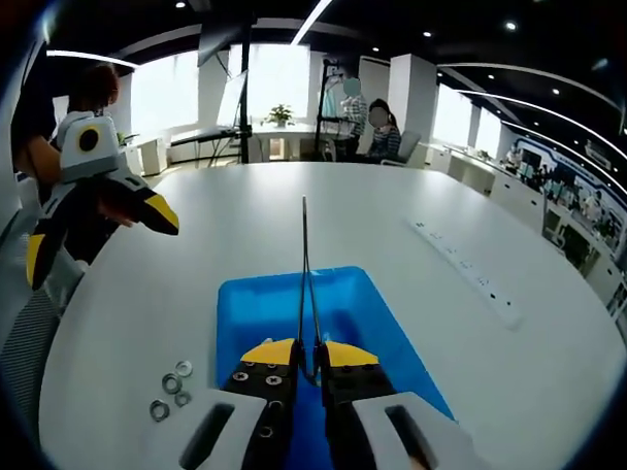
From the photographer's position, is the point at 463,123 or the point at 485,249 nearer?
the point at 485,249

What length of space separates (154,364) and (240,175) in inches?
20.89

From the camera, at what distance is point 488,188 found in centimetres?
245.3

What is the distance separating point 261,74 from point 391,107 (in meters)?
2.59

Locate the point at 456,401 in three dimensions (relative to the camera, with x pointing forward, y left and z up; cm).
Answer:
(11.3, -12.2, -13.9)

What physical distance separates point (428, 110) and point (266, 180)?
4.35 metres

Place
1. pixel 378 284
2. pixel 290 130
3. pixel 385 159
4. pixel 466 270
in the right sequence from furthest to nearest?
pixel 290 130 → pixel 385 159 → pixel 466 270 → pixel 378 284

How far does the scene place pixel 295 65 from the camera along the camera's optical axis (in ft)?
10.70

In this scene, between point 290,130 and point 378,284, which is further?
point 290,130

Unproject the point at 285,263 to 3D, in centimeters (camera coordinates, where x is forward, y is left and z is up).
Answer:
(26.5, 3.5, -3.5)

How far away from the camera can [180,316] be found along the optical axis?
177mm

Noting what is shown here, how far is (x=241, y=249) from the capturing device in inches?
11.13

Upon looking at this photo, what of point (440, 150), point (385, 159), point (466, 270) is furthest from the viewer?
point (440, 150)

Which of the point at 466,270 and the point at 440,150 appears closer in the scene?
the point at 466,270

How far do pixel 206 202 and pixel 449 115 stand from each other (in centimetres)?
565.6

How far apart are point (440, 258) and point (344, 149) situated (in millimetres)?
2216

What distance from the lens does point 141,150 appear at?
283.8 centimetres

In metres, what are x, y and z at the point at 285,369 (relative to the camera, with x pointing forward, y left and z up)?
(0.074, 0.011, -0.053)

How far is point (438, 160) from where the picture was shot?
262.8 centimetres

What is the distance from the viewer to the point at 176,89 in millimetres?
2930

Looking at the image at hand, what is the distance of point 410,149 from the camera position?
187.9 centimetres

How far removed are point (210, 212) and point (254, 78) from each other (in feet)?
13.57

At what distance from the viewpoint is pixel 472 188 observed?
8.385ft
